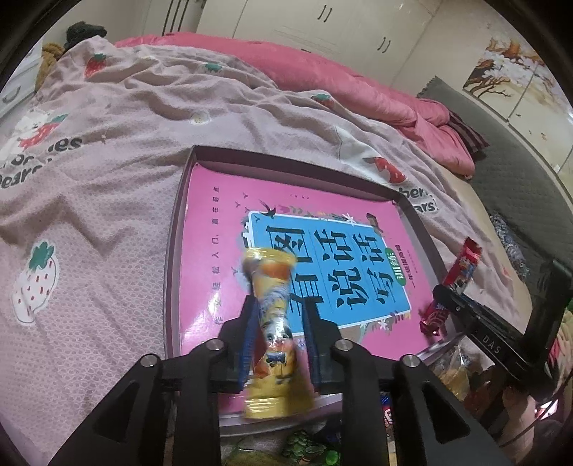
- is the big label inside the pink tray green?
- No, the big label in the tray is blue.
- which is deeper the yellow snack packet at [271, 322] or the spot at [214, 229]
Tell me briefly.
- The spot at [214, 229], by depth.
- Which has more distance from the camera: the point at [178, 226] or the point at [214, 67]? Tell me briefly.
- It would be the point at [214, 67].
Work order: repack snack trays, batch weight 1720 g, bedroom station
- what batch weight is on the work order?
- 1720 g
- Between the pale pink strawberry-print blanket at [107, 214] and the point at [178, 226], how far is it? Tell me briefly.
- I get 6.8 cm.
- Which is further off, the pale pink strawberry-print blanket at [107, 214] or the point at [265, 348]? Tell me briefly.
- It's the pale pink strawberry-print blanket at [107, 214].
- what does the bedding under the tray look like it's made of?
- It looks like soft fabric.
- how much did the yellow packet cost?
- Can't tell from the photo.
